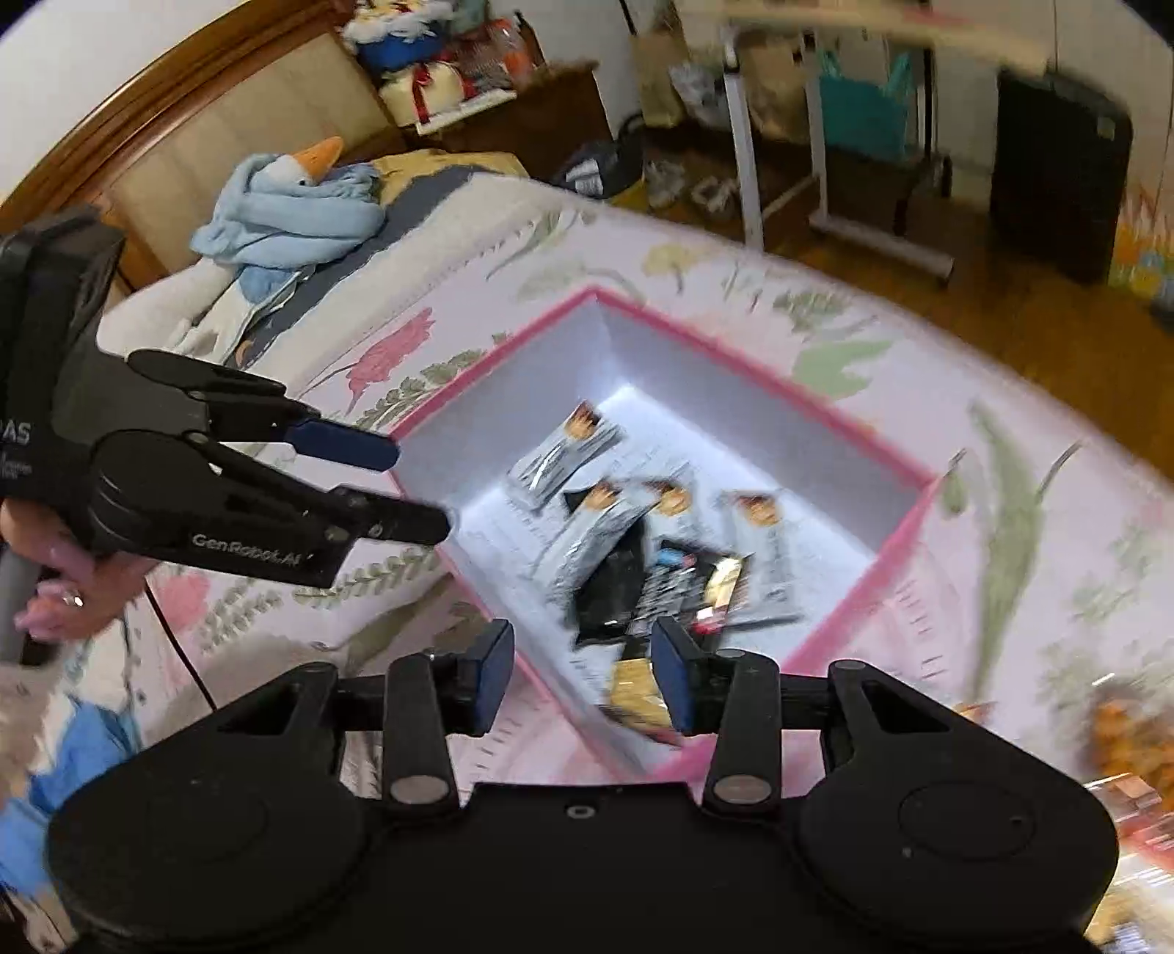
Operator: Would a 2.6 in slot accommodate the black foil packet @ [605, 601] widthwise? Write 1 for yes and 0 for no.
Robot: 1
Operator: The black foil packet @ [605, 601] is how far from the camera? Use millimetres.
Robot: 348 mm
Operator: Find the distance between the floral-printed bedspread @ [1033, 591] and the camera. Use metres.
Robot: 0.27 m
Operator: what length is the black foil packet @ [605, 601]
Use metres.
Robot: 0.08 m
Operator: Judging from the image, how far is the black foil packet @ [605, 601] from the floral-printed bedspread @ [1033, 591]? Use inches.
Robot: 12 in
